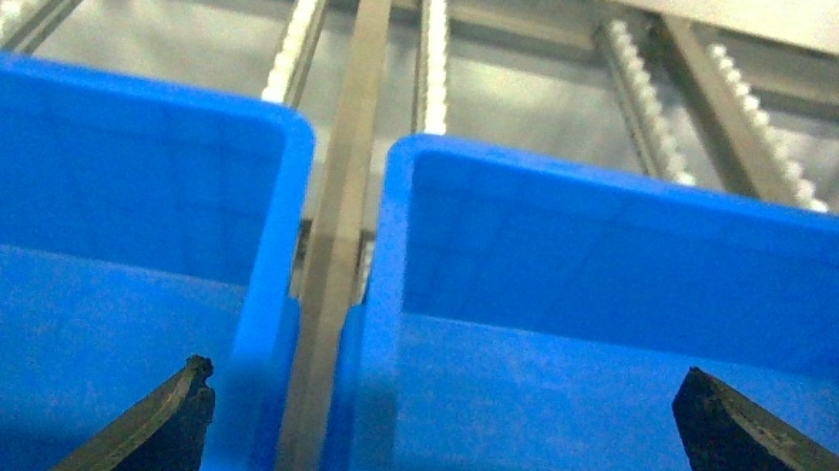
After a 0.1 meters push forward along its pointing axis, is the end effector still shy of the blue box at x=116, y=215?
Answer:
Yep.
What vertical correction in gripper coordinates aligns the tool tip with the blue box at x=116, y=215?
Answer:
0.087 meters down.
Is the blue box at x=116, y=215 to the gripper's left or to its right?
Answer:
Left.
